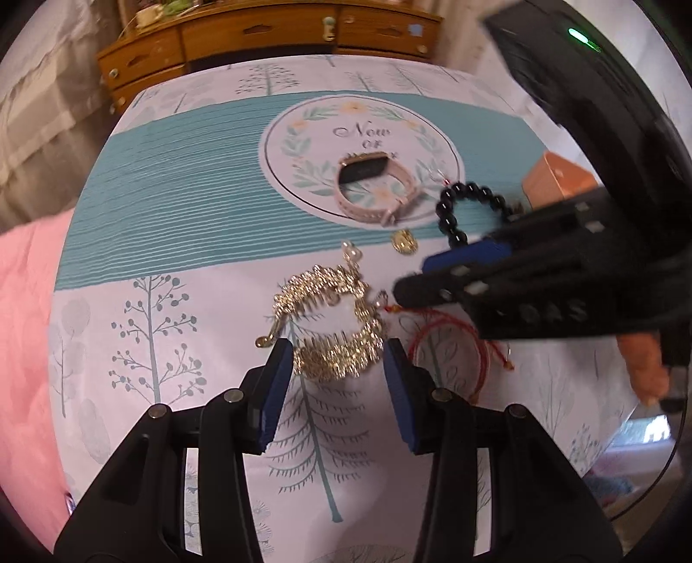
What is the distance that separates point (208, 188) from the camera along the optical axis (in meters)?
0.20

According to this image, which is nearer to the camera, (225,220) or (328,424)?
(328,424)

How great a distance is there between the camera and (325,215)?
19.6 centimetres

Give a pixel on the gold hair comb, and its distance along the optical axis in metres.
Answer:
[344, 358], 0.152 metres

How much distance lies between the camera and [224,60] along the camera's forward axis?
596 millimetres

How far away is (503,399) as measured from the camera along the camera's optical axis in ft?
0.48

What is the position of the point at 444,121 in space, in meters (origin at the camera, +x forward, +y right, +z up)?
(0.276, 0.131, 0.190)

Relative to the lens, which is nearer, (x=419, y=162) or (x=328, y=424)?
(x=328, y=424)

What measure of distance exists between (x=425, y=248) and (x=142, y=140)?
1.102ft

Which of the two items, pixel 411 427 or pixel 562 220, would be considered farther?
pixel 562 220

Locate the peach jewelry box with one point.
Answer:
(555, 177)

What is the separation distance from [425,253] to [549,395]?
0.16m

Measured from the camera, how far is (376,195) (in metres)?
0.21

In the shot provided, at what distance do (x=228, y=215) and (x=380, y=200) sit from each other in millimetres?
121

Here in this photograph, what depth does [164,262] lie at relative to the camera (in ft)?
0.55

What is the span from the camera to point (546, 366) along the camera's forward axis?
0.16 m

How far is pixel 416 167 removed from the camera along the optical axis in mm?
229

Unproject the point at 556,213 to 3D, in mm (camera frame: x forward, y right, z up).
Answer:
(103, 115, 31)

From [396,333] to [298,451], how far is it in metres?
0.10
